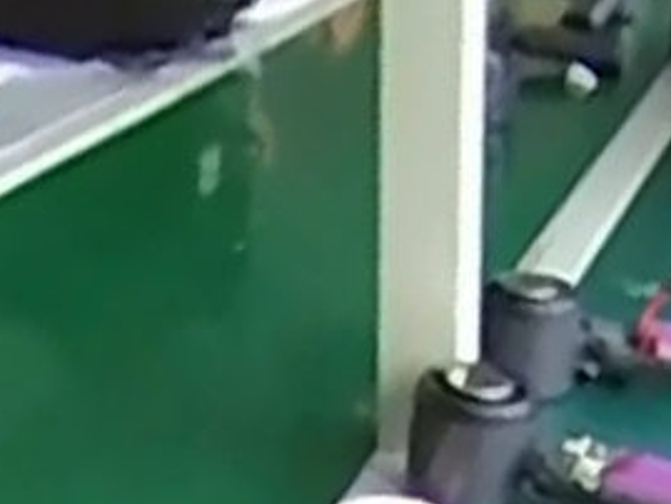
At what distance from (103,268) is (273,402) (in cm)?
77.7

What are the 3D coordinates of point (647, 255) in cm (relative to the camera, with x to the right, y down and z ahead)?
(23.6, 0.3, 149.0)

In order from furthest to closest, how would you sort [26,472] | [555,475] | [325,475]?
[26,472], [325,475], [555,475]

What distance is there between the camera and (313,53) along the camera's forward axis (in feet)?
6.670

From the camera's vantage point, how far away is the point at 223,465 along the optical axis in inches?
43.94

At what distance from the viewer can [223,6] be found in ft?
6.000

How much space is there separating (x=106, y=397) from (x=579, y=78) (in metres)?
0.539

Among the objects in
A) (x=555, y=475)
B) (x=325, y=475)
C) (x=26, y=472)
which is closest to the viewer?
(x=555, y=475)

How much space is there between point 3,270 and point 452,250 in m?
0.957

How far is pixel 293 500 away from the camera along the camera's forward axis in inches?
40.76

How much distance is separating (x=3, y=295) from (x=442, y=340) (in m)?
0.951

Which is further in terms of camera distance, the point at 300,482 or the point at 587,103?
the point at 587,103

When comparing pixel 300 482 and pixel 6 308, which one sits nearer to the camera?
pixel 300 482

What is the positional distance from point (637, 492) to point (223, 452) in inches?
12.86

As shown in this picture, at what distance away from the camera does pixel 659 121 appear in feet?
6.000

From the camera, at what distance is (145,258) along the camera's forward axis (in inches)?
73.72

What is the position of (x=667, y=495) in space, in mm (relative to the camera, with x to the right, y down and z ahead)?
(144, 106, 854)

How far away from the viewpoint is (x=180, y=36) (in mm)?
1800

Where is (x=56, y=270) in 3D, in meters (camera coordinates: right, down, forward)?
(-0.256, 0.017, 1.818)

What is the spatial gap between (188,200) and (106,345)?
15.7 cm

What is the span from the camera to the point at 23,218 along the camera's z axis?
1.777m

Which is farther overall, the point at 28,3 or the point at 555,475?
the point at 28,3

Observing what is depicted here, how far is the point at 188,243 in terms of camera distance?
6.221 feet
